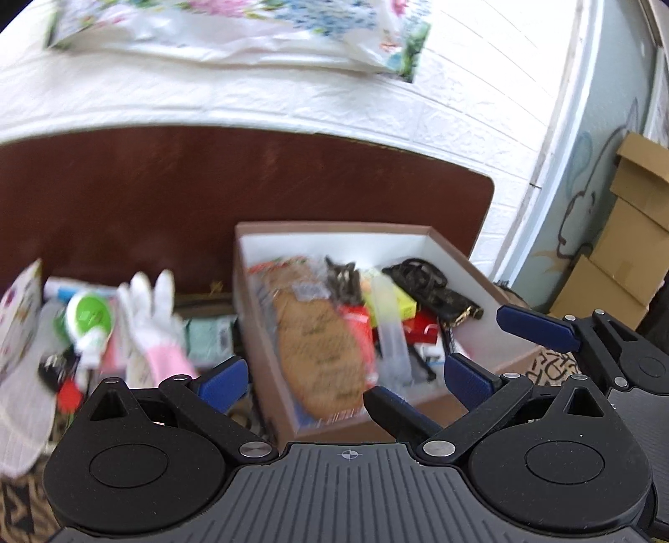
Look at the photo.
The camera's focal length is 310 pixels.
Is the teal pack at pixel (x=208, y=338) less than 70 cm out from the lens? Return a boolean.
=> True
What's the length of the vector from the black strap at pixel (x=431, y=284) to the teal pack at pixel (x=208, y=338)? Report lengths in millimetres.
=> 292 mm
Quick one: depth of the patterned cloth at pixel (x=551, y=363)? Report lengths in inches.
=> 18.2 in
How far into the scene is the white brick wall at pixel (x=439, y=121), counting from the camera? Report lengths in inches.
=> 17.0 in
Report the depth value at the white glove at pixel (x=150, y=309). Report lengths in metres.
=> 0.296 m
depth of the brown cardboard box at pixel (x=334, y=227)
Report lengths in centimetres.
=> 40.6 cm
